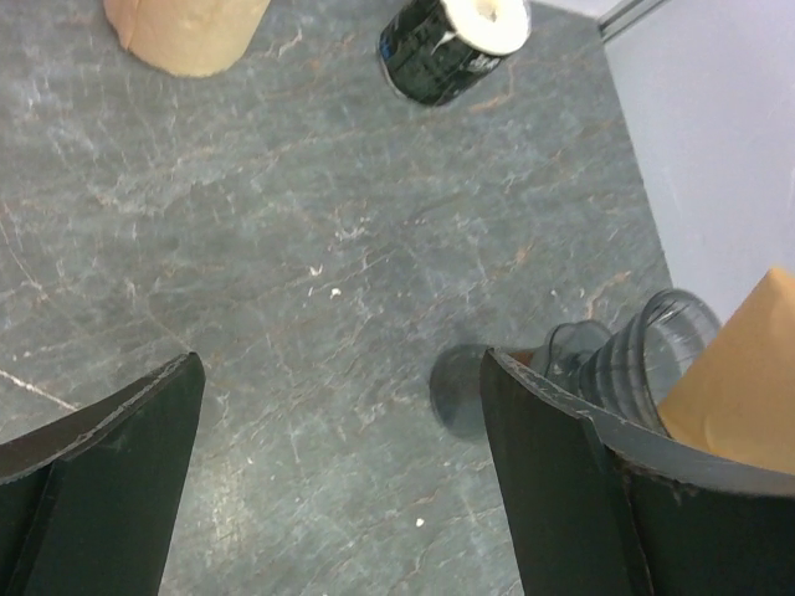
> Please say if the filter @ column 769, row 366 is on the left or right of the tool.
right
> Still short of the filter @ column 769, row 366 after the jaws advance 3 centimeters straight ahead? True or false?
True.
